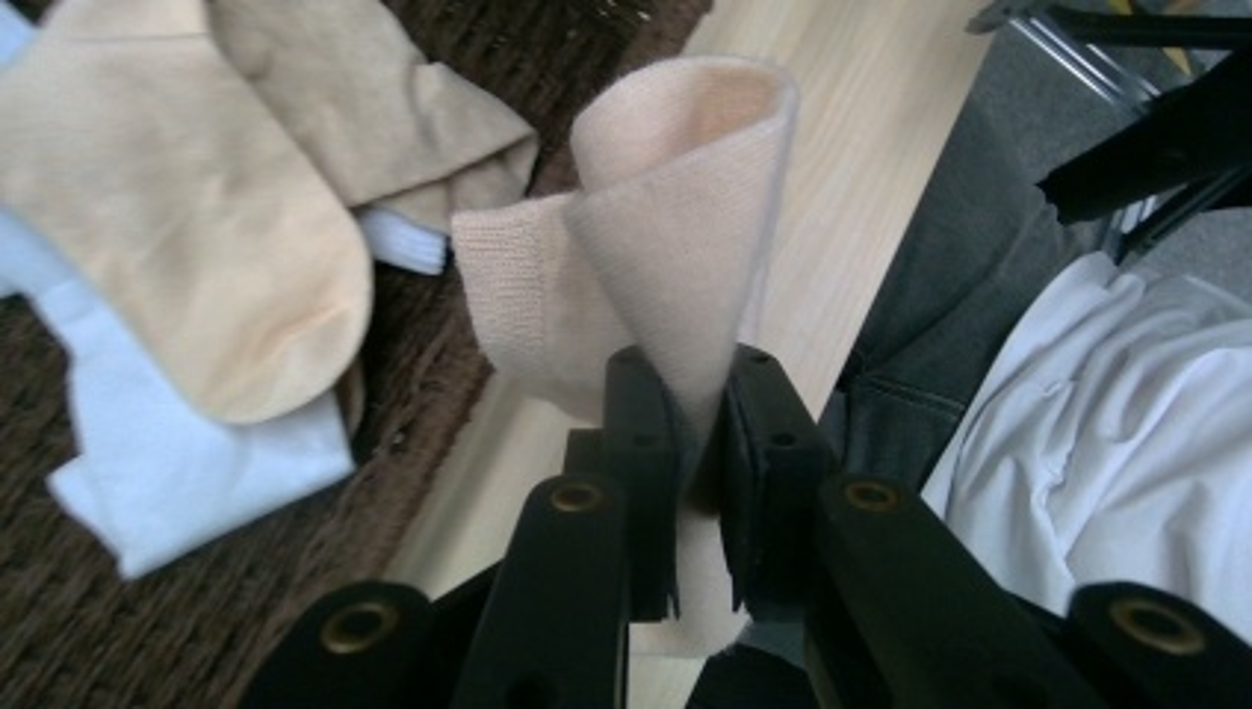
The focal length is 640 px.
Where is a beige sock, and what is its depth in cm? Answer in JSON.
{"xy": [157, 172], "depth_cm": 19.9}
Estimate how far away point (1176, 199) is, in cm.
116.1
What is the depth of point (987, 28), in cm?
26.8
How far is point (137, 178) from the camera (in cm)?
19.7
